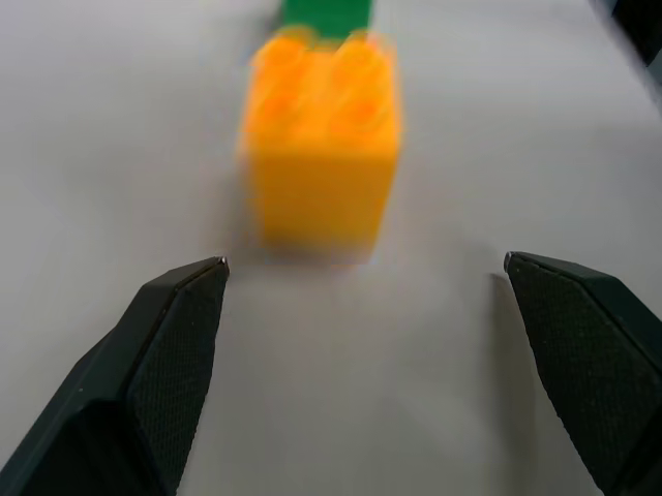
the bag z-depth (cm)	no bag in view
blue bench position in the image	no blue bench visible
